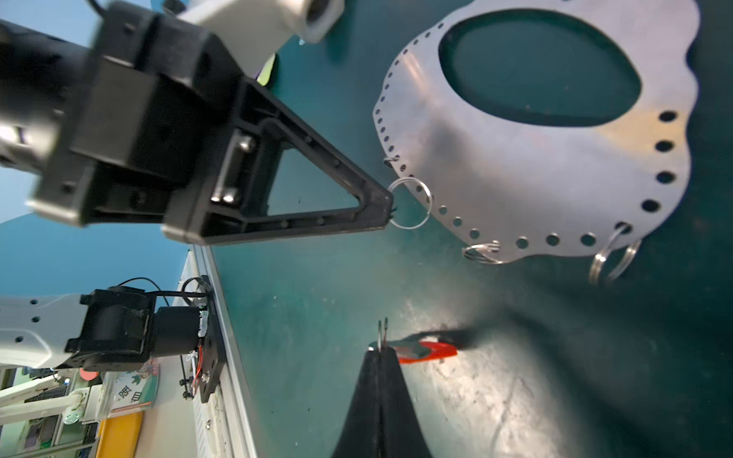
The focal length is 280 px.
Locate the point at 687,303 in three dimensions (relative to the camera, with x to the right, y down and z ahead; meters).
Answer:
(0.098, 0.021, 0.082)

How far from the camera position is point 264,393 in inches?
11.14

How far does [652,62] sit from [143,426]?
0.963 m

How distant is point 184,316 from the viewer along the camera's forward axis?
16.50 inches

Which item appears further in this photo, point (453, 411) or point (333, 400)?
point (333, 400)

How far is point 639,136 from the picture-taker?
0.302 feet

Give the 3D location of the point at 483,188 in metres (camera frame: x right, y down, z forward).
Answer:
(0.057, -0.019, 0.129)

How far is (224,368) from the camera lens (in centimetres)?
37.3

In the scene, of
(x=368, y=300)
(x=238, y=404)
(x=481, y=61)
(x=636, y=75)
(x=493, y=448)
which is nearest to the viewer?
(x=636, y=75)

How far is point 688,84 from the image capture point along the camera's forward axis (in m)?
0.085

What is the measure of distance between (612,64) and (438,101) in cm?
7.9

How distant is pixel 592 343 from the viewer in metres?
0.099

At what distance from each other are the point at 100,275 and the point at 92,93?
2.465 feet

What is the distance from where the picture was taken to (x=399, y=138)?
175mm

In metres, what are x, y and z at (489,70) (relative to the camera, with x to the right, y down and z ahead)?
(0.068, -0.082, 0.142)

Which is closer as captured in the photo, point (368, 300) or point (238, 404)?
point (368, 300)

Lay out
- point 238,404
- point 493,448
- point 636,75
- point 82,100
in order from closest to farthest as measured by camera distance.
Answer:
point 82,100, point 636,75, point 493,448, point 238,404

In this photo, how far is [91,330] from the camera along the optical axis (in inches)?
13.27

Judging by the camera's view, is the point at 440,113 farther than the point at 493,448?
Yes

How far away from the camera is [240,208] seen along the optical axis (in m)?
0.112

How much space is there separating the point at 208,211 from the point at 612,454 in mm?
157

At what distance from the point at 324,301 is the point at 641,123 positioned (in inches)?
8.24

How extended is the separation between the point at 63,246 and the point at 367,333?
0.711 m
